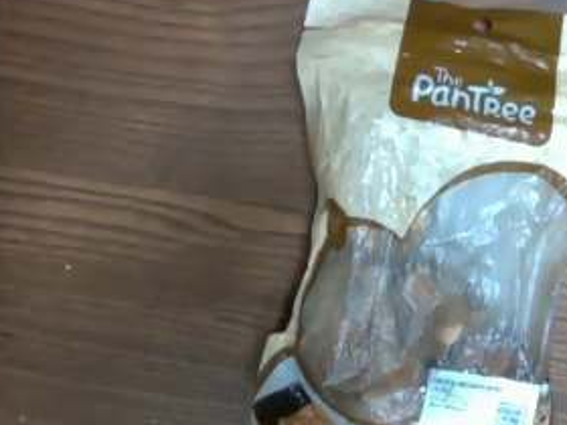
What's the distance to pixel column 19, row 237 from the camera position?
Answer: 33.8cm
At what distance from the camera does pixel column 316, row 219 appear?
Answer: 29.6cm
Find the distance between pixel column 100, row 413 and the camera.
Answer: 33.6cm
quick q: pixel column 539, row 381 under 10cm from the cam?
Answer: no
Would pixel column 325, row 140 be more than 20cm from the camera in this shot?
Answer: yes
